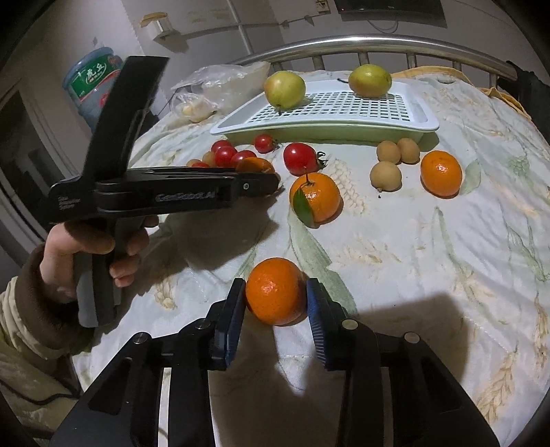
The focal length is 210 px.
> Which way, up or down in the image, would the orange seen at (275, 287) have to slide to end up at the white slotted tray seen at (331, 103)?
up
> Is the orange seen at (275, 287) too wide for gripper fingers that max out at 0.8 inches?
yes
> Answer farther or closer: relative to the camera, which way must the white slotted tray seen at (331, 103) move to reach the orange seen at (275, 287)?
closer
